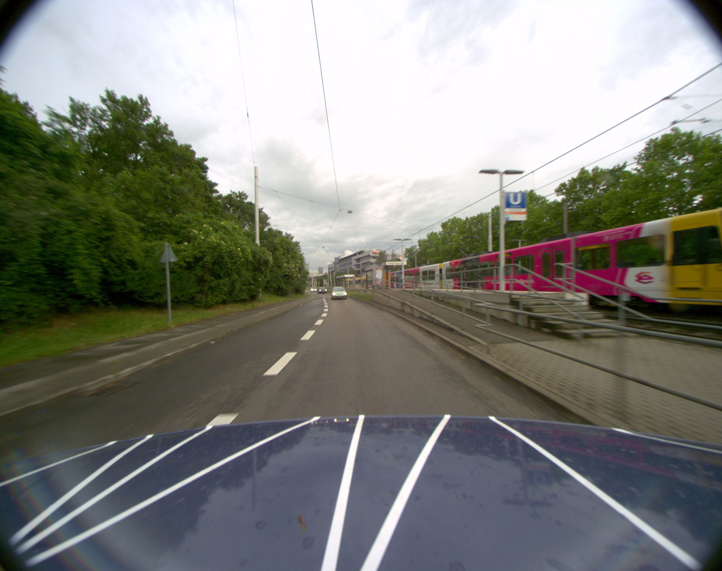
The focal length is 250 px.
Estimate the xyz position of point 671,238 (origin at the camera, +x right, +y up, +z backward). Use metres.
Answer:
(10.68, 1.71, -8.76)

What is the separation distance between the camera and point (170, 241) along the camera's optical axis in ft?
38.2

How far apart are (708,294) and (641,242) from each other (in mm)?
4367

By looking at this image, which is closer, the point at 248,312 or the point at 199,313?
the point at 199,313

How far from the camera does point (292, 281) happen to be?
1140 inches

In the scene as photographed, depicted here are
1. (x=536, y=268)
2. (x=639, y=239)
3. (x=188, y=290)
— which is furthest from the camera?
(x=536, y=268)

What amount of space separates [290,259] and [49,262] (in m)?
22.6

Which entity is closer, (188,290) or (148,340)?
(148,340)

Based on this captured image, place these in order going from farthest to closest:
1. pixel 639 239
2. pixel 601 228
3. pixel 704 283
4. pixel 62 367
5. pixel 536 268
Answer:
pixel 601 228
pixel 536 268
pixel 639 239
pixel 704 283
pixel 62 367

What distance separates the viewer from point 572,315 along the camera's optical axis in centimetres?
672

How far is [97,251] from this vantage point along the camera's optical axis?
732 cm

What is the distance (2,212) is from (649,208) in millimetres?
40606

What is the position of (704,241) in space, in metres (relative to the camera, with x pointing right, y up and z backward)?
(10.83, 1.47, -8.03)

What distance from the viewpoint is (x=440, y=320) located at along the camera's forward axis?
345 inches

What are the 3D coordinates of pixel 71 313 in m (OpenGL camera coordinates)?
(-9.12, -0.78, -7.94)

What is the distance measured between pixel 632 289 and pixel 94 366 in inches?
666

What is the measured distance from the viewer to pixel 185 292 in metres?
11.9

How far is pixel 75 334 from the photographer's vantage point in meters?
7.30

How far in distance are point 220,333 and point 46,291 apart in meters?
4.41

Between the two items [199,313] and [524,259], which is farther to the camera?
[524,259]

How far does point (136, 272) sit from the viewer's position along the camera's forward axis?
9659 millimetres

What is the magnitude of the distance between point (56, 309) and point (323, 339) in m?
8.31

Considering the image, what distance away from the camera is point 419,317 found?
10.1 m
